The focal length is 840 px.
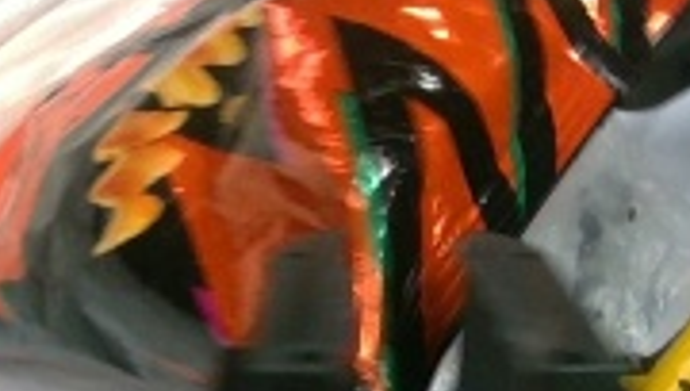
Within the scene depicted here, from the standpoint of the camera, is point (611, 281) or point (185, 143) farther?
point (611, 281)

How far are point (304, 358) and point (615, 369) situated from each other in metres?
0.030

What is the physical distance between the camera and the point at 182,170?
0.138 metres

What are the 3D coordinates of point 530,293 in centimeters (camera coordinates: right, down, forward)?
(2.1, 1.1, 9.4)

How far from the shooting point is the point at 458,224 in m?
0.134

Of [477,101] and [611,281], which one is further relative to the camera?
[611,281]

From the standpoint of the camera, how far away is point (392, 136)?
0.128 meters

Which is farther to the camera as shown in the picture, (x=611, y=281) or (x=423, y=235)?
(x=611, y=281)

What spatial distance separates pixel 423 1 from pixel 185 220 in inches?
2.23

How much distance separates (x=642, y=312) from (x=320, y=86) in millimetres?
181

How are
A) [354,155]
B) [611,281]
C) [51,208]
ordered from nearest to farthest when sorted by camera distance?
1. [354,155]
2. [51,208]
3. [611,281]

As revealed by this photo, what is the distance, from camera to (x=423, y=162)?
5.06 inches

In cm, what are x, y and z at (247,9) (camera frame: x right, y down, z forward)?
(-1.8, -3.3, 15.2)

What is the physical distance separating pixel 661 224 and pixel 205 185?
0.744 ft

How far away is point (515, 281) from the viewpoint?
0.097 metres

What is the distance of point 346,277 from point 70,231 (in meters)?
0.066

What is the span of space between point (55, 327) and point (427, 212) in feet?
0.242

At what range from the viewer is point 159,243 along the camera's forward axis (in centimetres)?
13.2

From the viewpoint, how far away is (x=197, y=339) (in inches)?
5.00

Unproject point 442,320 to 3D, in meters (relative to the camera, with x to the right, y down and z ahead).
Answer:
(0.015, 0.019, 0.127)

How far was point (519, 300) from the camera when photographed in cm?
9.2

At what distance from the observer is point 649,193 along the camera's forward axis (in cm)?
32.5

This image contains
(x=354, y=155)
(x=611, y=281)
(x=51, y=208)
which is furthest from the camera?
(x=611, y=281)
